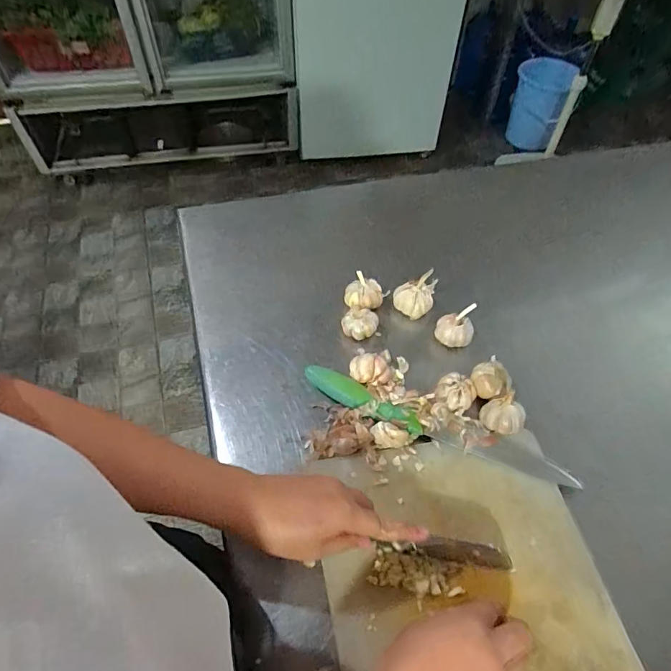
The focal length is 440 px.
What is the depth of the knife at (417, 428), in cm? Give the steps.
Opposite edges: (304, 375), (582, 489)
True span parallel to the image plane ≈ 32.1 cm
Span in the image = √((582 − 304)² + (489 − 375)²) = 300 px
Distance from the camera = focal length × true span / span in the image = 440 × 32.1 / 300 = 47.1 cm
